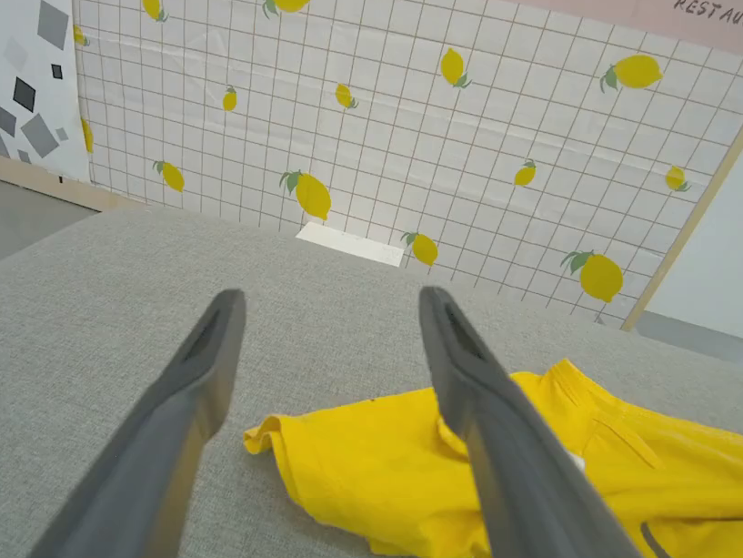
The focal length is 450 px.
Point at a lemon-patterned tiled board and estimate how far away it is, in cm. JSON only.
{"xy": [499, 135], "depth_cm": 77.5}
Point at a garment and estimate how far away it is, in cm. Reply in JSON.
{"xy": [693, 481], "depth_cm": 22.2}
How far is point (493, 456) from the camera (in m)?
0.068
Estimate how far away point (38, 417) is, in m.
0.219
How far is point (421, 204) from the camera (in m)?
0.870
